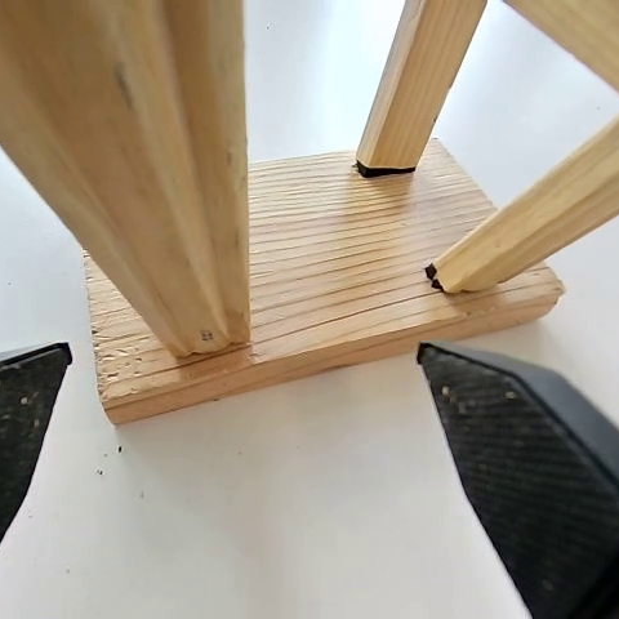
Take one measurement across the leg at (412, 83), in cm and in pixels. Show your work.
Real span ≈ 3.2 cm
Opposite edges: (385, 72), (444, 96)
Span in pixels = √((444 - 385)² + (96 - 72)²) = 64 px
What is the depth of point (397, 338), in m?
0.171
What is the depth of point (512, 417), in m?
0.065
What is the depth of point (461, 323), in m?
0.176
